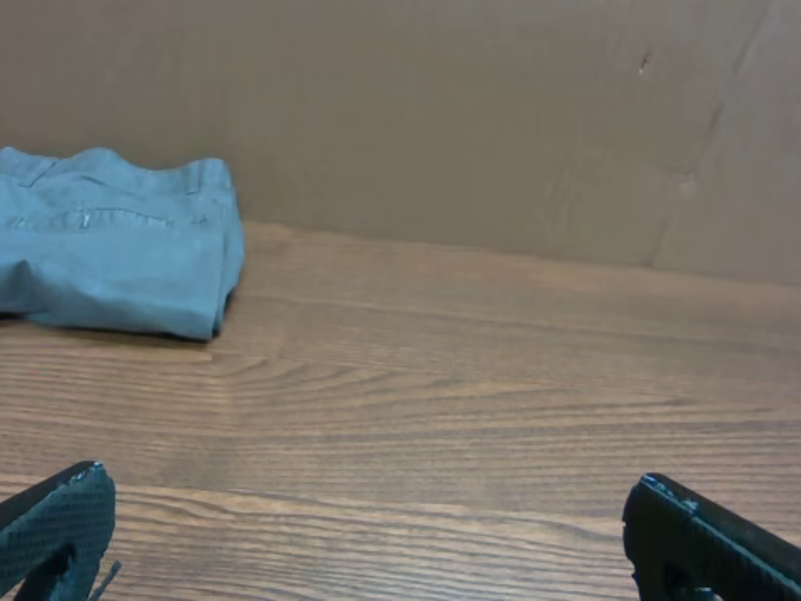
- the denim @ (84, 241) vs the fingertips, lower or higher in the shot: higher
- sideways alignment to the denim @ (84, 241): 22.9 centimeters to the left
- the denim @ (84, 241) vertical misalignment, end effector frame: 7.1 centimeters down
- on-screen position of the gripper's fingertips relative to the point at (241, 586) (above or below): above
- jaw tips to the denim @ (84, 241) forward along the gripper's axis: 33.0 centimeters
